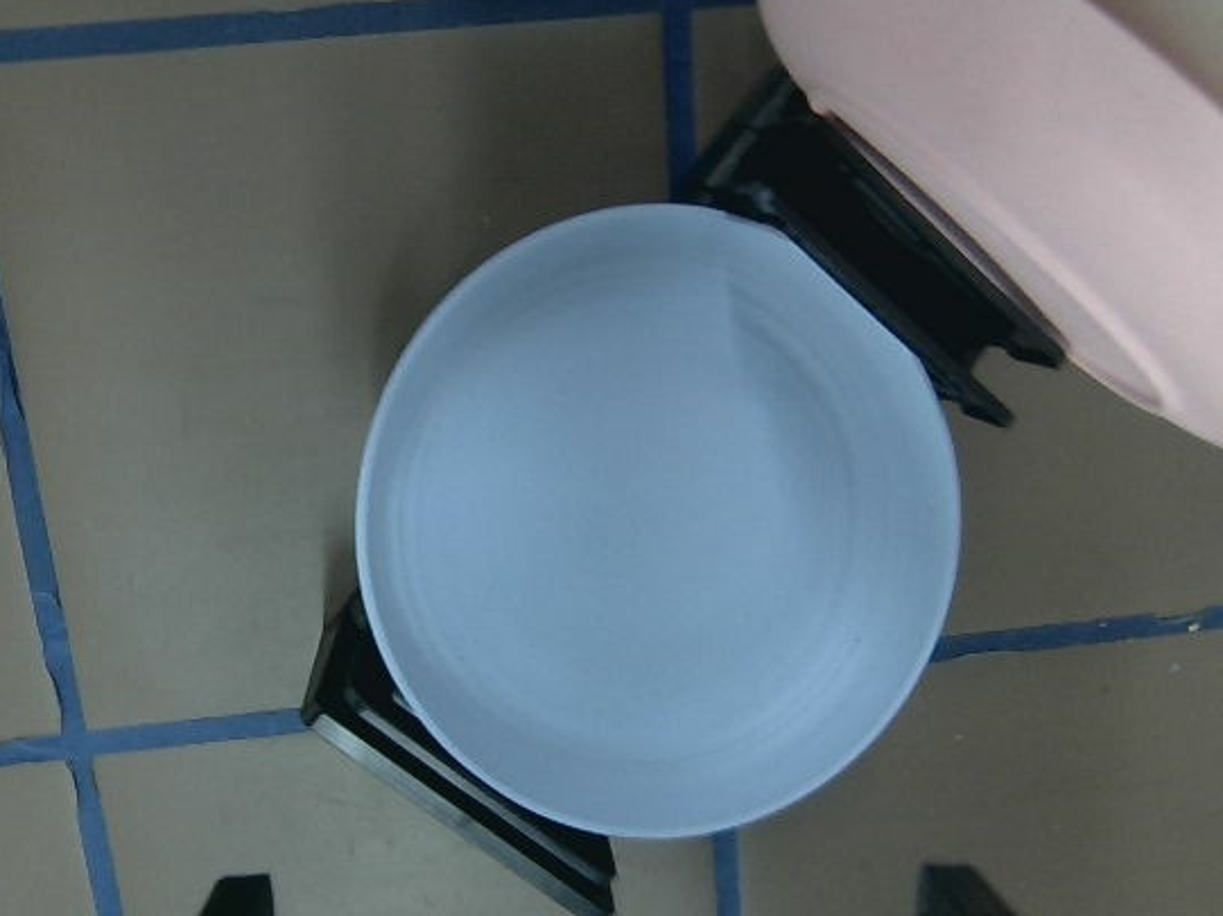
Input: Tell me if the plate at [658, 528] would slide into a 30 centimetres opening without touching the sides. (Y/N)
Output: Y.
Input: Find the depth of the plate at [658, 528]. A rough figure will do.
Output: About 37 centimetres.
